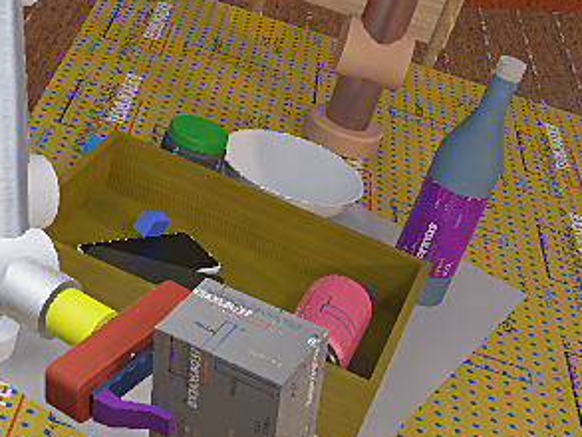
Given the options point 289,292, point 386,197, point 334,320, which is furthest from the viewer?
point 386,197

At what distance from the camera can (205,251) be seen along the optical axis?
1560mm

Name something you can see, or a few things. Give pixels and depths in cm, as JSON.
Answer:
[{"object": "bottle", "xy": [459, 185], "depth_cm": 156.5}, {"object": "box", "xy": [235, 408], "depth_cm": 94.7}, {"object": "bowl", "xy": [292, 171], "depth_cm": 180.8}]

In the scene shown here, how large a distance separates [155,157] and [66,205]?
145mm

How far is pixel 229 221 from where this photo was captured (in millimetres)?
1605

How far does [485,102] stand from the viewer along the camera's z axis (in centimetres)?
154.9

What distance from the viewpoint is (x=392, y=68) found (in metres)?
1.888

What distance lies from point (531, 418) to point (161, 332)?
66.5 centimetres

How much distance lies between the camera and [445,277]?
1626mm

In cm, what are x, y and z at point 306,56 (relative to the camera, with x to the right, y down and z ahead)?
(2.4, -26.1, 224.4)

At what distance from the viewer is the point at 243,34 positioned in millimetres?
2241

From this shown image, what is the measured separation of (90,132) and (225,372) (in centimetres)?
87.6

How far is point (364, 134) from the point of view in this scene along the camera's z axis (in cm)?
194.4

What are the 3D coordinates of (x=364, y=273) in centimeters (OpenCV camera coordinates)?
(8.3, 6.3, 158.5)

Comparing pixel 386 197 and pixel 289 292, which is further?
pixel 386 197

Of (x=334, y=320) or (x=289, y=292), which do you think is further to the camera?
(x=289, y=292)

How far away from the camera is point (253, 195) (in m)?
1.585

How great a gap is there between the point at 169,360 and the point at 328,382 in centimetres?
38.0
